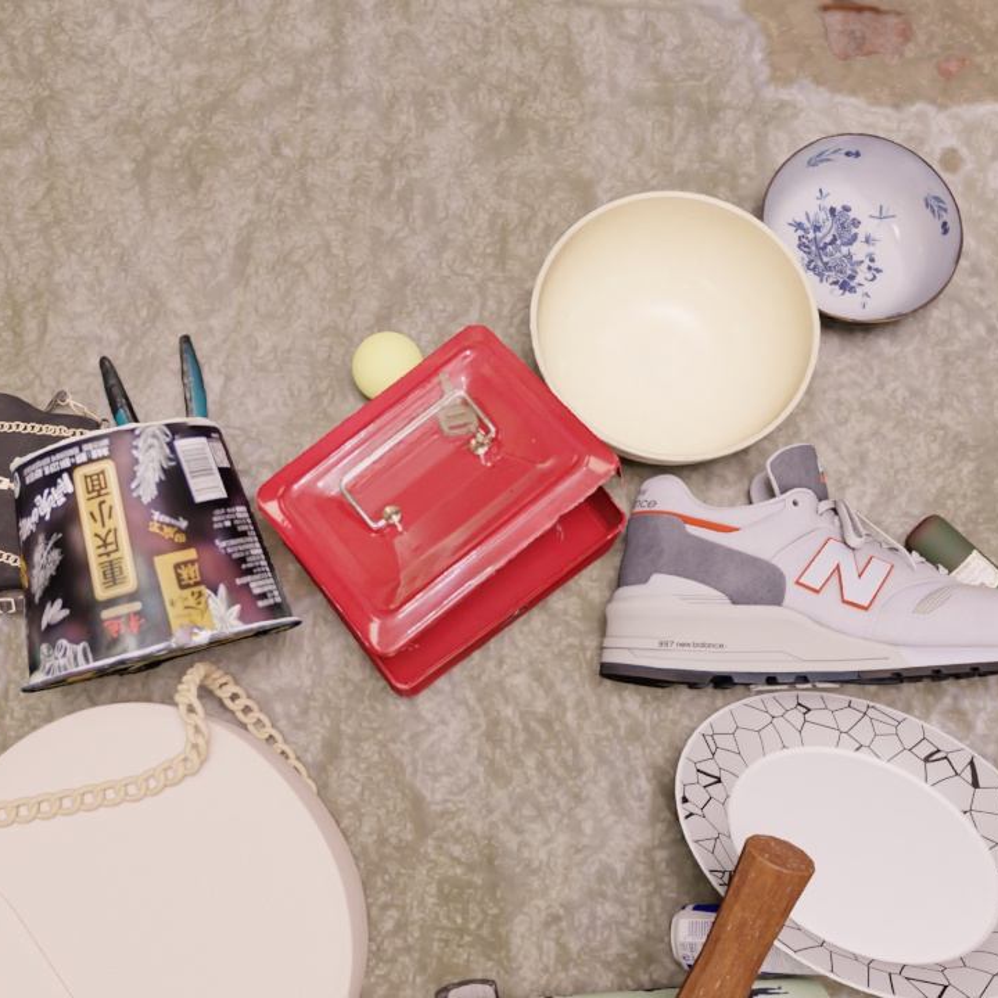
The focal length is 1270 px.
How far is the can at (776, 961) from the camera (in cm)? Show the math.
Endpoints: (674, 957), (815, 972)
True size ≈ 7.0 cm
Apparent size = √((815 − 674)² + (972 − 957)²) = 142 px
Depth = focal length × true size ÷ apparent size = 1270 × 7.0 ÷ 142 = 62.6 cm
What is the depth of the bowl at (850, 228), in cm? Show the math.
Endpoints: (761, 219), (961, 219)
True size ≈ 11.4 cm
Apparent size = 961 − 761 = 200 px
Depth = focal length × true size ÷ apparent size = 1270 × 11.4 ÷ 200 = 72.4 cm
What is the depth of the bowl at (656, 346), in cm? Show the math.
Endpoints: (529, 328), (820, 328)
True size ≈ 15.9 cm
Apparent size = 820 − 529 = 291 px
Depth = focal length × true size ÷ apparent size = 1270 × 15.9 ÷ 291 = 69.4 cm
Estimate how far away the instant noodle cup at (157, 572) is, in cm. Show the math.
Endpoints: (22, 686), (290, 608)
True size ≈ 13.9 cm
Apparent size = √((290 − 22)² + (686 − 608)²) = 279 px
Depth = focal length × true size ÷ apparent size = 1270 × 13.9 ÷ 279 = 63.3 cm
